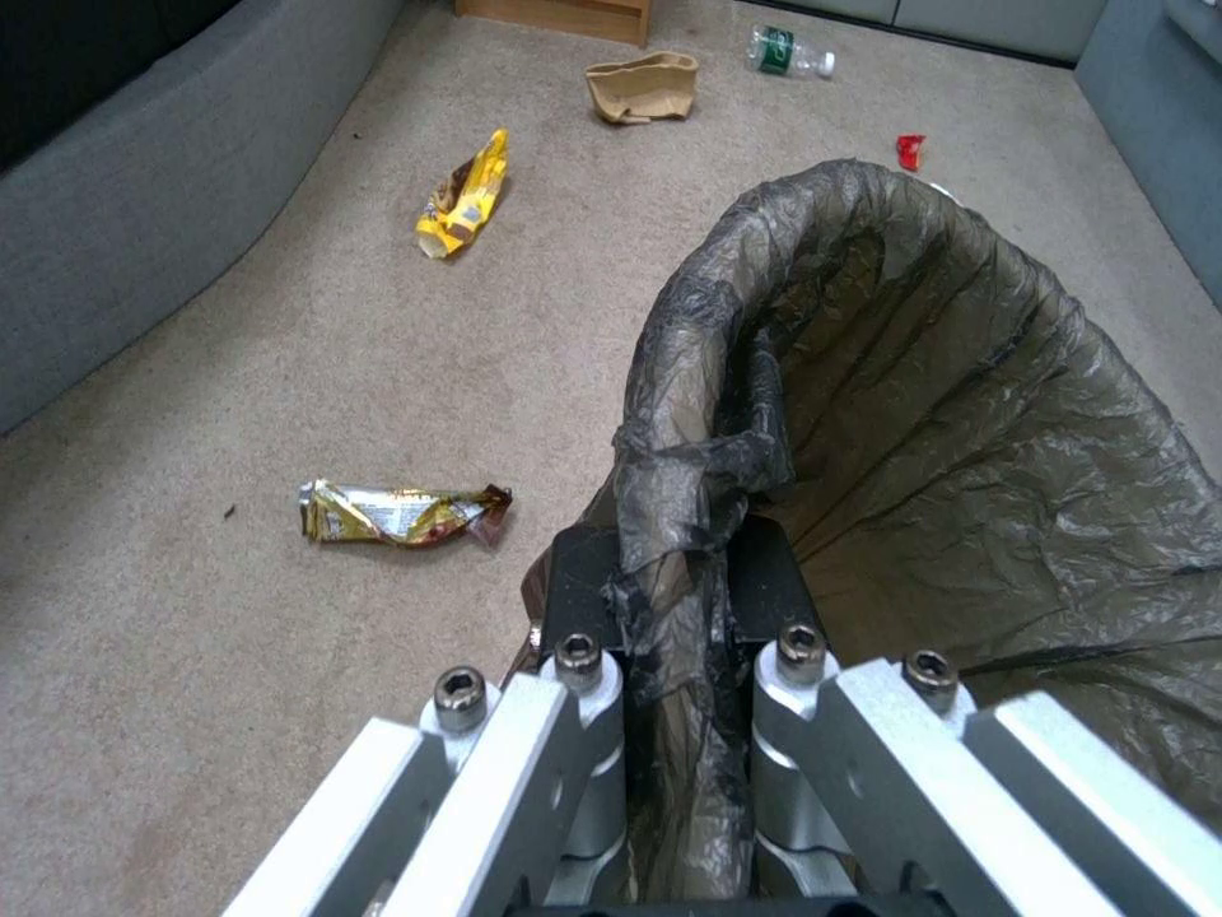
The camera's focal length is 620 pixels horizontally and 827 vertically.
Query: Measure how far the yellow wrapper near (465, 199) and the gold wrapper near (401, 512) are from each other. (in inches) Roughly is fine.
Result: 16 inches
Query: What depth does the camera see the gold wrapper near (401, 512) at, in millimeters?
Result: 563 millimeters
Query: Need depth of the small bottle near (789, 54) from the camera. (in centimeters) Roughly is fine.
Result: 118 centimeters
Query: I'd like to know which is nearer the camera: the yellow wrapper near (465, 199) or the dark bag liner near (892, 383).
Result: The dark bag liner
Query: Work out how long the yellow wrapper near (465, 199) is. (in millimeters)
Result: 162 millimeters
